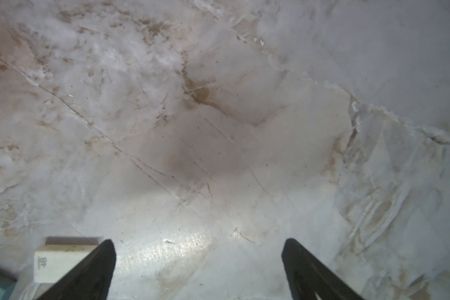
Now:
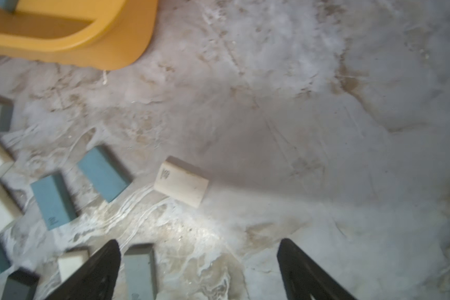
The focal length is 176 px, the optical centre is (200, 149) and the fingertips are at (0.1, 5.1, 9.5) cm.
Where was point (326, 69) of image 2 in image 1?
[173, 89]
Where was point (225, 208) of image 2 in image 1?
[127, 265]
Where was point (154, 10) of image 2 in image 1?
out of view
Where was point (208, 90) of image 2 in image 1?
[63, 153]
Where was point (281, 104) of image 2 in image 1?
[142, 139]
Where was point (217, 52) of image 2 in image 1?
[57, 112]
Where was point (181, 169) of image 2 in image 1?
[58, 250]
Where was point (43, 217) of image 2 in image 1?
out of view
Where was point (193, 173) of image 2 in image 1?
[78, 245]
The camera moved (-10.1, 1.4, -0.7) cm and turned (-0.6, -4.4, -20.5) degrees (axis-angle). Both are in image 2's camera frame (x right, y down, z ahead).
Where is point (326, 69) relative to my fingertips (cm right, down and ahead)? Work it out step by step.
In image 1: (173, 89)
Lens distortion: small
Without the rotation = (173, 89) rotated by (0.6, 4.4, 20.5) degrees = (209, 84)
Disparity in x = 209 - 326 = -117 px
Pixels from centre = 209 - 200 = 9 px
Depth = (focal length × move right - pixels from centre × move ahead) / disparity = (176 × (-10.1) - 9 × (-0.7)) / (-117) = (-1777.6 - (-6.3)) / (-117) = -1771.3 / (-117) = 15.1 cm
Right of the camera ≈ 10.9 cm
Down from the camera ≈ -6.4 cm
Offset = (right, down, depth) - fingertips = (10.9, -6.4, 15.1) - (0.1, 5.1, 9.5) = (10.8, -11.5, 5.6) cm
Would the fingertips close on that exact spot? no
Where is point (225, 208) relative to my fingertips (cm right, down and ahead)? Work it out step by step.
In image 1: (127, 265)
Lens distortion: small
Without the rotation = (127, 265) rotated by (0.6, 4.4, 20.5) degrees = (109, 229)
Disparity in x = 109 - 225 = -116 px
Pixels from centre = 109 - 200 = -91 px
Depth = (focal length × move right - pixels from centre × move ahead) / disparity = (176 × (-10.1) - (-91) × (-0.7)) / (-116) = (-1777.6 - 63.7) / (-116) = -1841.3 / (-116) = 15.9 cm
Right of the camera ≈ 2.3 cm
Down from the camera ≈ 5.0 cm
Offset = (right, down, depth) - fingertips = (2.3, 5.0, 15.9) - (0.1, 5.1, 9.5) = (2.2, -0.1, 6.4) cm
Would the fingertips close on that exact spot? no
